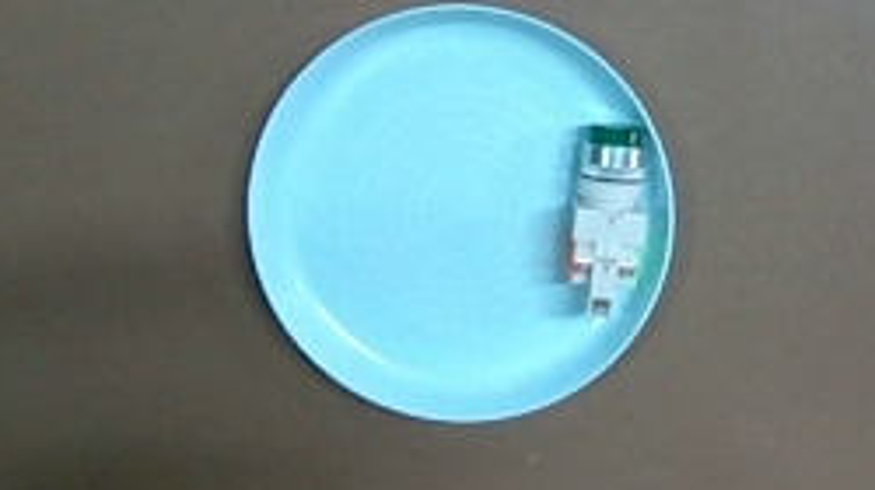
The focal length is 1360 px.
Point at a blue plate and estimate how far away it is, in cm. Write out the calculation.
Position in the image: (404, 246)
Endpoints: (246, 213), (673, 213)
Size in the image = 673 - 246 = 427 px
Physical size ≈ 18.5 cm
Depth = focal length * physical size / size in the image = 1360 * 18.5 / 427 = 58.9 cm
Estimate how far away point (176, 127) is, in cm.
58.9
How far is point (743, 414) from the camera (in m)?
0.62
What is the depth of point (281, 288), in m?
0.60
